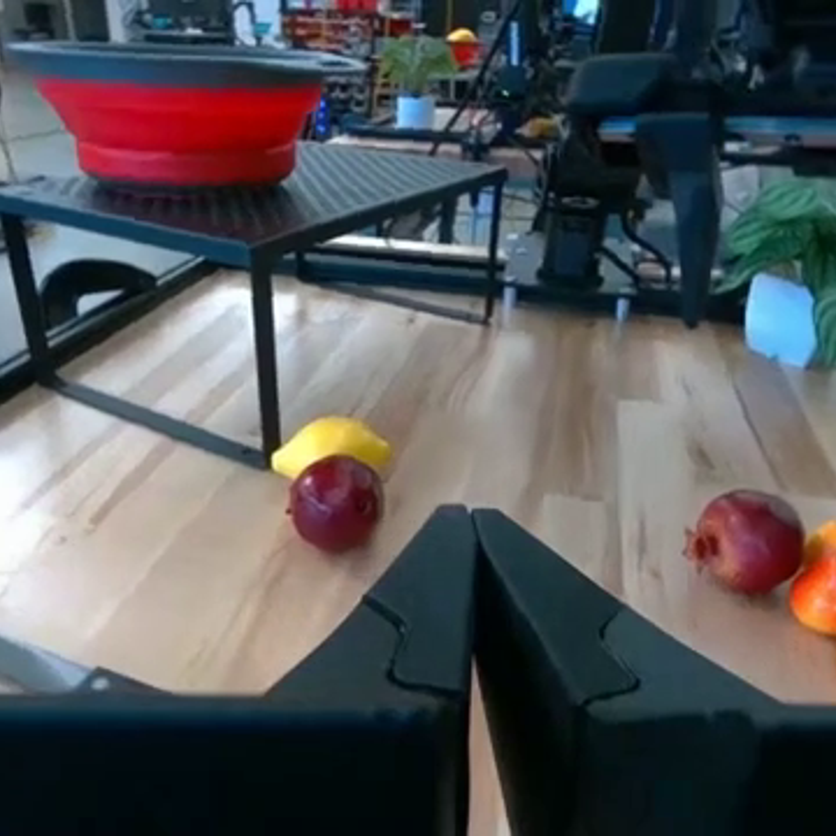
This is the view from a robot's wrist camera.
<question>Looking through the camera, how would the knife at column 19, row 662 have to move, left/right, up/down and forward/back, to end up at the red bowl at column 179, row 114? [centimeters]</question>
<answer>right: 3.0cm, up: 27.0cm, forward: 12.0cm</answer>
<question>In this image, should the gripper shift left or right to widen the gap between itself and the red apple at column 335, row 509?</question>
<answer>right</answer>
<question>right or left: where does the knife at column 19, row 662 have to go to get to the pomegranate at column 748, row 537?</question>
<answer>right</answer>
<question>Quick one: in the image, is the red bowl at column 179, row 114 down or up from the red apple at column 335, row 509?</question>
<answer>up</answer>
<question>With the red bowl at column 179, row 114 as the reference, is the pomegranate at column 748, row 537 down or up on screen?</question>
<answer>down</answer>
